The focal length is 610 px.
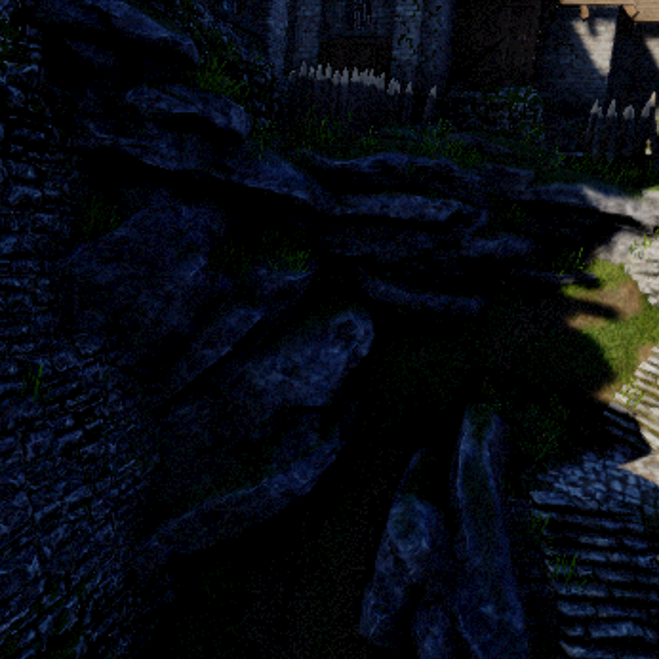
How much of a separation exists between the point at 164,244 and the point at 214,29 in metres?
4.83

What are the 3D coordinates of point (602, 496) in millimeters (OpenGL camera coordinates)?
(5730, -3407, -13120)

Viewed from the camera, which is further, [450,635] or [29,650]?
[450,635]

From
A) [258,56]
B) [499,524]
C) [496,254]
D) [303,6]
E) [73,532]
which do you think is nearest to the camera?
[73,532]

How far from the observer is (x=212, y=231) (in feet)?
41.0

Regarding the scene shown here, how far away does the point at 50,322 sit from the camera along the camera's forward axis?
1023 centimetres

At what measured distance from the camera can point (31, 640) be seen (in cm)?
1043

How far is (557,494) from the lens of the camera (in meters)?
12.9

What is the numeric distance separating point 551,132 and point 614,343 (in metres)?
11.8

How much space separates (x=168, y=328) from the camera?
11721 mm

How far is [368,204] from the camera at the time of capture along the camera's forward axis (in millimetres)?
13992

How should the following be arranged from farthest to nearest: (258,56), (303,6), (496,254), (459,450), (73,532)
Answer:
1. (303,6)
2. (496,254)
3. (258,56)
4. (459,450)
5. (73,532)

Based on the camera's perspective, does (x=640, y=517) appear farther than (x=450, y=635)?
Yes

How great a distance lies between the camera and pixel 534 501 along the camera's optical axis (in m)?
12.7

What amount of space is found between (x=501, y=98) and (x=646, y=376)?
1190cm

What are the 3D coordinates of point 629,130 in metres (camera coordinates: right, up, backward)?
(9.82, 6.56, -19.24)

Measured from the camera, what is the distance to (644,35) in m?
25.7

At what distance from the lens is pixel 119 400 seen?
11.7 metres

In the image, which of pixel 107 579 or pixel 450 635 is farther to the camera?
pixel 107 579

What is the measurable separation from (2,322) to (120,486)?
414 centimetres

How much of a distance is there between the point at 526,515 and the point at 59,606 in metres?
8.77

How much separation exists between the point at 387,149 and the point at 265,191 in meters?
3.72

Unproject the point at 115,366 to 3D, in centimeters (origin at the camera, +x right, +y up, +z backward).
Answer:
(-396, -63, -1147)
